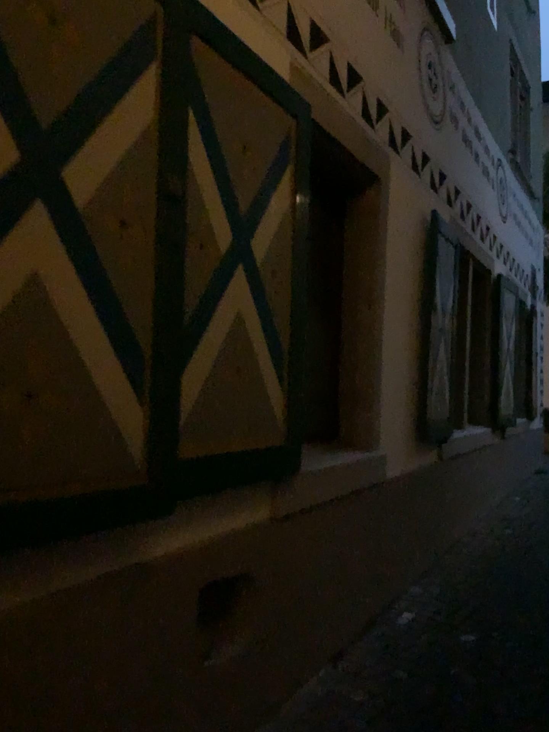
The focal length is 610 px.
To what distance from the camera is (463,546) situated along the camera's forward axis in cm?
466

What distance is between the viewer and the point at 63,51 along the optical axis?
1386mm

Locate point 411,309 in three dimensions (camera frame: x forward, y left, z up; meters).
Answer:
(3.90, -0.88, 0.31)

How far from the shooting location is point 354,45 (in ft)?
10.2

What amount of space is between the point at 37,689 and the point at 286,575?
123 cm

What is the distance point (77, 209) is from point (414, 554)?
333cm

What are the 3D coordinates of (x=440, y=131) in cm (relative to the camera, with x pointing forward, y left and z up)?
(457, -125, 169)

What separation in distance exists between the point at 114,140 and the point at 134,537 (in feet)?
3.51

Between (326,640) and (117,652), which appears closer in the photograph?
(117,652)

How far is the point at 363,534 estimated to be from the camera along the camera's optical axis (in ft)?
10.5

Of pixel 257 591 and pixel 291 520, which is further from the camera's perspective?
pixel 291 520

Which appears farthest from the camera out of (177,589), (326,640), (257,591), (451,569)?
(451,569)

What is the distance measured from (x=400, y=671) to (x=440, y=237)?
289 cm

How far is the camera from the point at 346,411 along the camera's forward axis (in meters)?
3.41

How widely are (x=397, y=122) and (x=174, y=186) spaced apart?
2.41 m

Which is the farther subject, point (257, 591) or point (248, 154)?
point (257, 591)

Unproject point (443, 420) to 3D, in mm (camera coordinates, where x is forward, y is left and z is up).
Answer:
(4531, -1256, -461)

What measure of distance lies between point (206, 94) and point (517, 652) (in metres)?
2.84

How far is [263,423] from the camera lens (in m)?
2.25

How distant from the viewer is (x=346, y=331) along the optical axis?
3451mm

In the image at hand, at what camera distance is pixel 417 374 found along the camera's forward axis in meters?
4.05

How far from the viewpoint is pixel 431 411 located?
430cm

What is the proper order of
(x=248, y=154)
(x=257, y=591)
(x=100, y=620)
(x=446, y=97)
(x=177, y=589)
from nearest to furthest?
(x=100, y=620) < (x=177, y=589) < (x=248, y=154) < (x=257, y=591) < (x=446, y=97)
